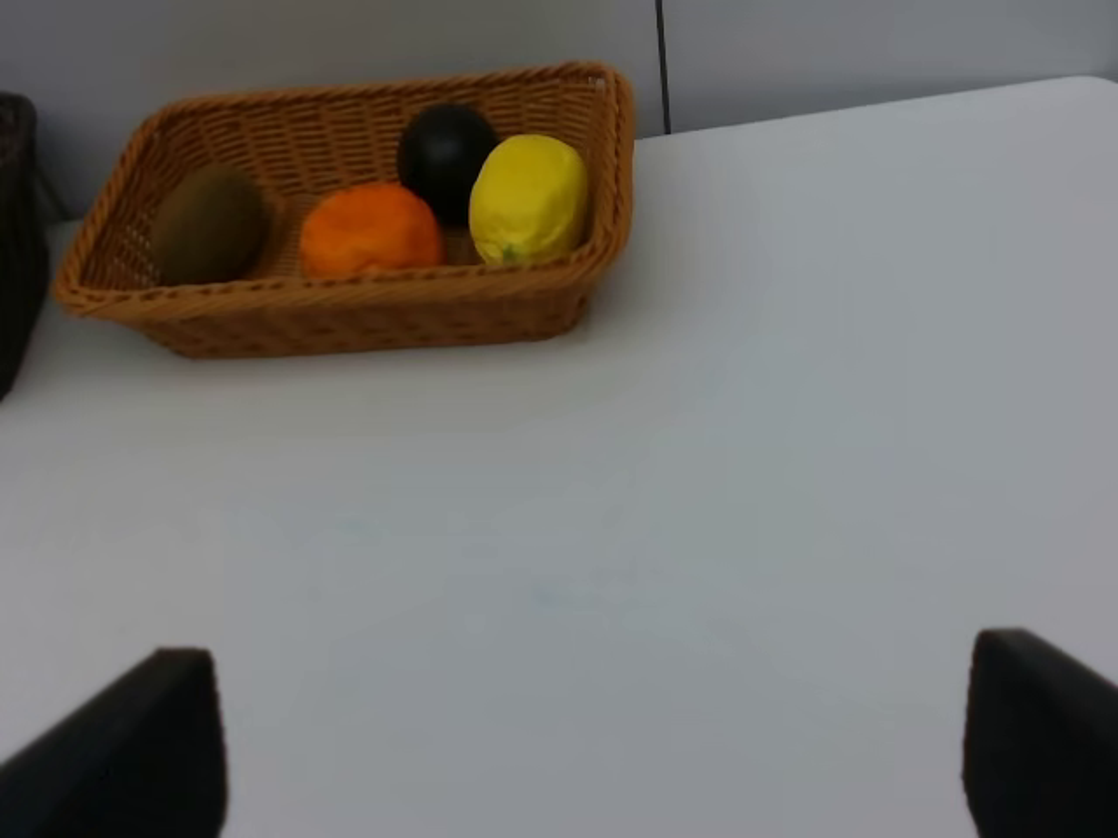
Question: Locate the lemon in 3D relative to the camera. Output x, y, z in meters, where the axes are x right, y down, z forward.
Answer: (-0.016, -0.115, 0.538)

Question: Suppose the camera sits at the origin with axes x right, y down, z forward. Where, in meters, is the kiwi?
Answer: (-0.197, -0.112, 0.603)

